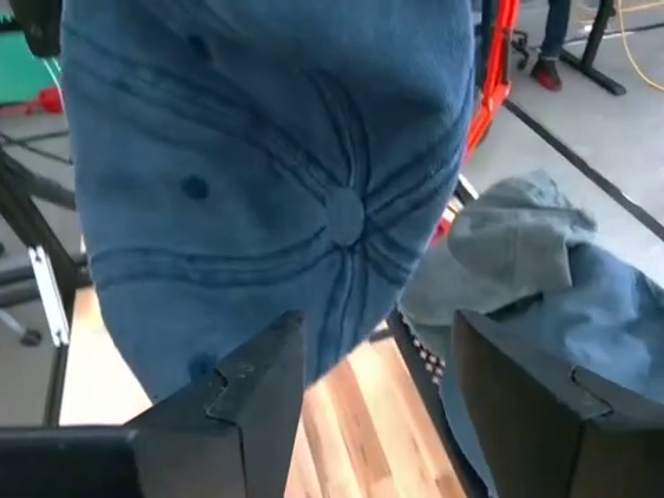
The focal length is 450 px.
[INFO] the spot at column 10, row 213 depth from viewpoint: 65.7 cm.
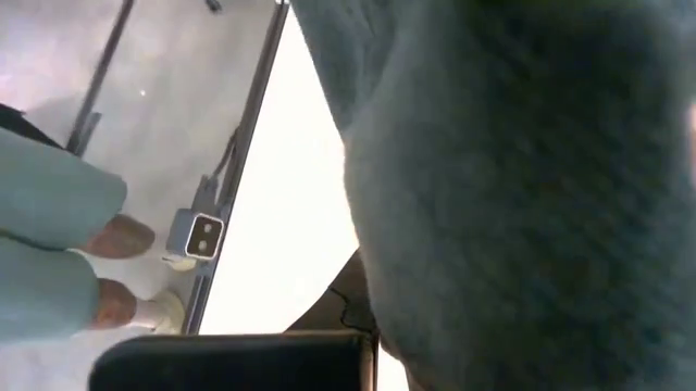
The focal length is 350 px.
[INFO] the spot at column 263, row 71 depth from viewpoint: 44.1 cm.
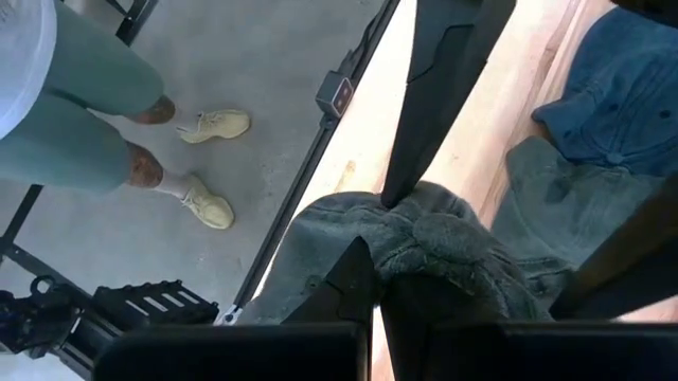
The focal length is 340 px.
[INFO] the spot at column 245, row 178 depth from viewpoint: 139.7 cm.
